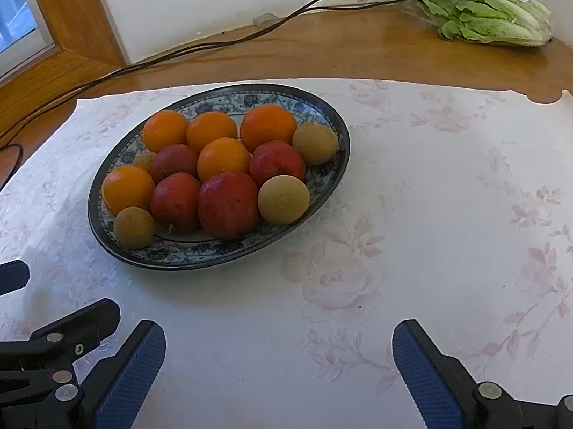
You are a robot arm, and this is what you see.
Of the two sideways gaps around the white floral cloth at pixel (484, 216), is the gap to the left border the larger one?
yes

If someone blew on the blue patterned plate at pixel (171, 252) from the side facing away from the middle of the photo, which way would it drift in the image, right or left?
right

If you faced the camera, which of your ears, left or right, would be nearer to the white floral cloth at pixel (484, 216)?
left

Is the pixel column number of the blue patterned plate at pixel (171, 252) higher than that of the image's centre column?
no

